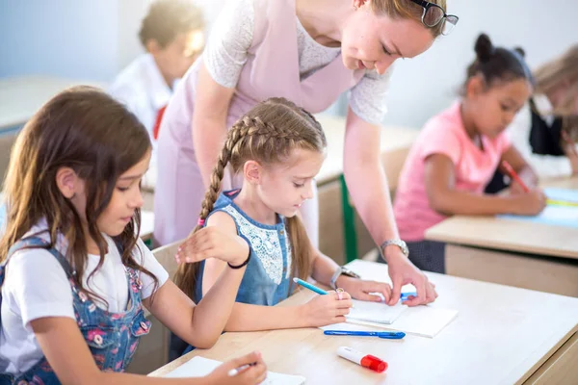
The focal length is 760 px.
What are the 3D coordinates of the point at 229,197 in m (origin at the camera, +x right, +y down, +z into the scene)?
(-0.13, 0.01, 1.70)

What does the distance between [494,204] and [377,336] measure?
117 centimetres

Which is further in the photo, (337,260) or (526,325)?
(337,260)

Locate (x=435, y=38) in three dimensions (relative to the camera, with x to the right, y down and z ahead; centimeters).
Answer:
(29, -31, 154)

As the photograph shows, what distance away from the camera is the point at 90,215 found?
45.7 inches

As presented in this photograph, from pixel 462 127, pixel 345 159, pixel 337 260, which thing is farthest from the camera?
pixel 337 260

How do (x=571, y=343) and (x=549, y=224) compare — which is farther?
(x=549, y=224)

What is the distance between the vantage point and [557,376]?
1.41 m

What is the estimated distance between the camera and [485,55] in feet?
8.93

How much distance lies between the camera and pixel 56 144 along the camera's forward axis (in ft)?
3.68

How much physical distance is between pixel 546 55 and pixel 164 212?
201 cm

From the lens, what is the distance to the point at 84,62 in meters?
4.33

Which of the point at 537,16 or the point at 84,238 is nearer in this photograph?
the point at 84,238

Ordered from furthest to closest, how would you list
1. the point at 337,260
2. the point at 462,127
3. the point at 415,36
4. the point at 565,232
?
the point at 337,260 → the point at 462,127 → the point at 565,232 → the point at 415,36

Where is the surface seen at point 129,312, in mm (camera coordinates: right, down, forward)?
(-262, 197, 1255)

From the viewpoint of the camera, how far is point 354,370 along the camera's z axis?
4.24 ft

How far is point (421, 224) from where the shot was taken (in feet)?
9.05

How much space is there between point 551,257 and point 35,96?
2.54 m

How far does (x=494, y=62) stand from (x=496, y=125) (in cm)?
22

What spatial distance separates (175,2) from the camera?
133 inches

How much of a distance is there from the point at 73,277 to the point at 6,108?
2.53m

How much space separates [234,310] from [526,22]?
7.65ft

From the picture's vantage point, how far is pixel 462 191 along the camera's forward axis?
8.59 ft
